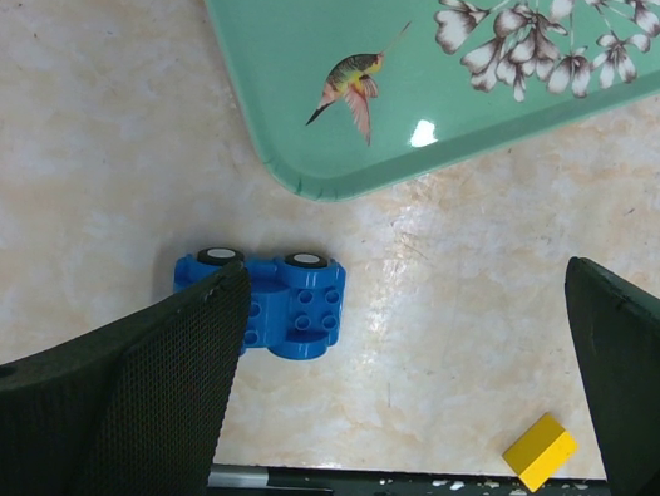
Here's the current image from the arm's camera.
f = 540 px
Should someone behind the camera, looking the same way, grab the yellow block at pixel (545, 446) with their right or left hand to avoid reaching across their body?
Right.

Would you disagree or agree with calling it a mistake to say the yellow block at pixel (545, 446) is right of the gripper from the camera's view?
Disagree.

